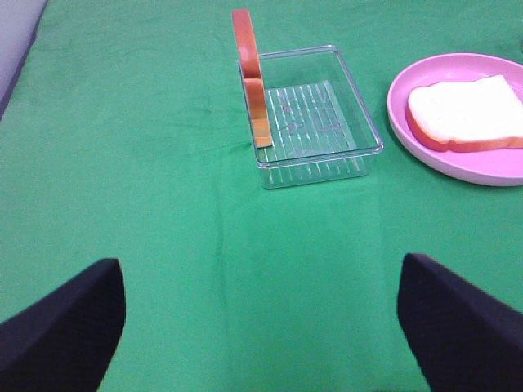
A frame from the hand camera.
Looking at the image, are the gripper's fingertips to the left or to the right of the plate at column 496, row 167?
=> left
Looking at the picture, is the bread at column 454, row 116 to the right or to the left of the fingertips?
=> right
